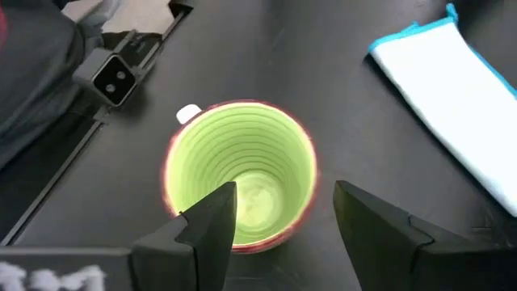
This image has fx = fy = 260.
the green mug near (239,142) left/right of gripper	Left.
gripper approach offset of the cloth near (458,94)	162 millimeters.
the cloth near (458,94) in-plane fingertip correction	Right 185 millimeters, up 14 millimeters.
end effector to the green mug near (239,142) axial	80 millimeters.
